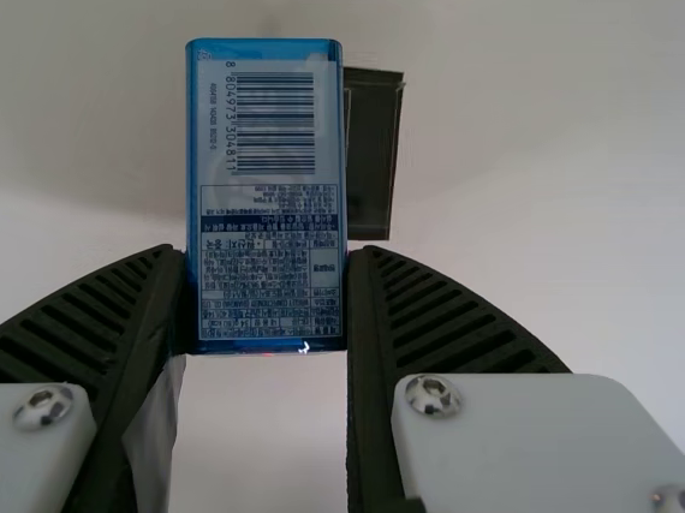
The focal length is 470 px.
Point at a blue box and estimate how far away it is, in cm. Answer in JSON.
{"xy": [267, 147], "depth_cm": 11.6}
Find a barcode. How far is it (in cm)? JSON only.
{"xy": [274, 101], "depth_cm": 11.7}
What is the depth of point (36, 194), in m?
0.153
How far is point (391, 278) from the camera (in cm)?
10.8
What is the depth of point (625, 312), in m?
0.193
